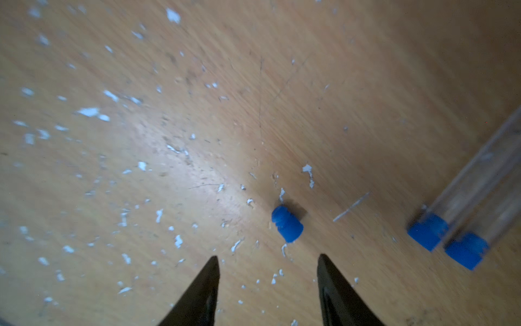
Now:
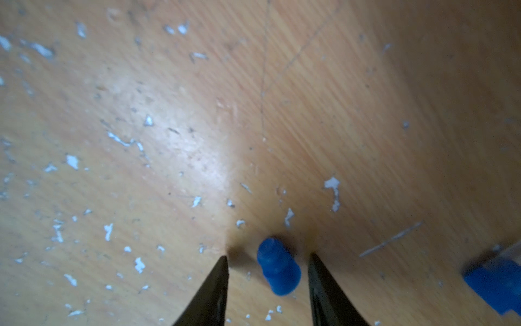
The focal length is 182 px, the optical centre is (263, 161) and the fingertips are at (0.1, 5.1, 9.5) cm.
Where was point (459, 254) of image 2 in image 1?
[400, 214]
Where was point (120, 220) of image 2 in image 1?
[168, 205]
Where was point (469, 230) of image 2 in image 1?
[402, 195]
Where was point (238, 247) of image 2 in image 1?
[249, 220]
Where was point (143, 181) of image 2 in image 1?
[186, 176]
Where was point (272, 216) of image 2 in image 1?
[271, 195]
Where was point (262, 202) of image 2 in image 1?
[264, 185]
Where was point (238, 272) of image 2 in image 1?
[249, 241]
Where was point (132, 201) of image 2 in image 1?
[178, 191]
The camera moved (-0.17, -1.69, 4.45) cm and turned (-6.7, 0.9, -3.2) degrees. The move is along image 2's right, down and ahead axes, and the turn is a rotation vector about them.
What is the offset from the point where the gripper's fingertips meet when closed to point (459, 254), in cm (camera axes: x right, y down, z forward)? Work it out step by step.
Match in image 1: (400, 214)
Lens distortion: small
Without the rotation = (400, 214) rotated by (6.7, -0.9, 3.2) degrees = (389, 198)
Disparity in x = 389 - 459 = -70 px
Pixels from centre = 389 - 263 = 126 px
Depth = (focal length × move right - pixels from centre × move ahead) / disparity = (182 × (-0.17) - 126 × 4.45) / (-70) = (-30.94 - 560.7) / (-70) = -591.64 / (-70) = 8.5 cm
Right of the camera ≈ 9.1 cm
Down from the camera ≈ 4.0 cm
Offset = (right, down, depth) - fingertips = (9.1, 4.0, 8.5) - (0.1, 5.1, 9.5) = (9.0, -1.1, -1.0) cm
Between the fingers? no
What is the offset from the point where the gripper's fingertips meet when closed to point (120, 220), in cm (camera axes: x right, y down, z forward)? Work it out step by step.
Match in image 1: (168, 205)
Lens distortion: small
Without the rotation = (168, 205) rotated by (6.7, -0.9, 3.2) degrees = (165, 178)
Disparity in x = 165 - 120 = 45 px
Pixels from centre = 165 - 263 = -98 px
Depth = (focal length × move right - pixels from centre × move ahead) / disparity = (182 × (-0.17) - (-98) × 4.45) / 45 = (-30.94 - (-436.1)) / 45 = 405.16 / 45 = 9.0 cm
Right of the camera ≈ -7.1 cm
Down from the camera ≈ 2.7 cm
Offset = (right, down, depth) - fingertips = (-7.1, 2.7, 9.0) - (0.1, 5.1, 9.5) = (-7.2, -2.4, -0.5) cm
Between the fingers? no
